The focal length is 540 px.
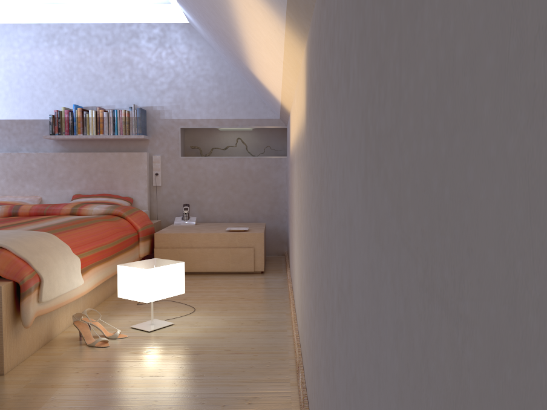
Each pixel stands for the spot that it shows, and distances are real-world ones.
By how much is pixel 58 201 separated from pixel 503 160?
17.2 feet

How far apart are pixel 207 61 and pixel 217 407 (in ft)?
12.6

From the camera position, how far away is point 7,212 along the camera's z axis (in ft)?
13.2

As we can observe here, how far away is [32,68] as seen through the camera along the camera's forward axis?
5.08 m

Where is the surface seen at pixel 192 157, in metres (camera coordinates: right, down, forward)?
(-0.77, -0.45, 5.12)

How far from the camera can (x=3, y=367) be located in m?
2.15

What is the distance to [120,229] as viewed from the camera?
3.74m

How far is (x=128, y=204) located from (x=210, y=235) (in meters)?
1.09

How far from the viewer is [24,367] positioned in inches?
87.8

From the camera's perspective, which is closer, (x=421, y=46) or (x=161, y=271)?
(x=421, y=46)

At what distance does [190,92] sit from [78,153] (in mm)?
1183

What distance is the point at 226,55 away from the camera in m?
4.59

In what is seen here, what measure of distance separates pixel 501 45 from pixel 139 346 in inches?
97.6

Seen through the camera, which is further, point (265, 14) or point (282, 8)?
point (265, 14)

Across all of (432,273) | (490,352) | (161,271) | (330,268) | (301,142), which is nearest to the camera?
(490,352)

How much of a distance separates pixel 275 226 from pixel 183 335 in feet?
8.47

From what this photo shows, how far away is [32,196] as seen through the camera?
16.5 ft

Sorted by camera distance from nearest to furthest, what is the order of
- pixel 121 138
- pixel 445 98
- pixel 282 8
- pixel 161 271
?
pixel 445 98
pixel 282 8
pixel 161 271
pixel 121 138

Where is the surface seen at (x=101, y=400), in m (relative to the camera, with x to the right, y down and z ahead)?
(-0.60, 0.69, 1.90)

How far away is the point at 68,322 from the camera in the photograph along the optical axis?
9.19 feet

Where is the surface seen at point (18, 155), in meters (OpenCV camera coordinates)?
(-2.37, -0.46, 5.02)

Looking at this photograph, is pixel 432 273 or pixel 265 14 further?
pixel 265 14

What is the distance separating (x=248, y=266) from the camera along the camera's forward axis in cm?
422
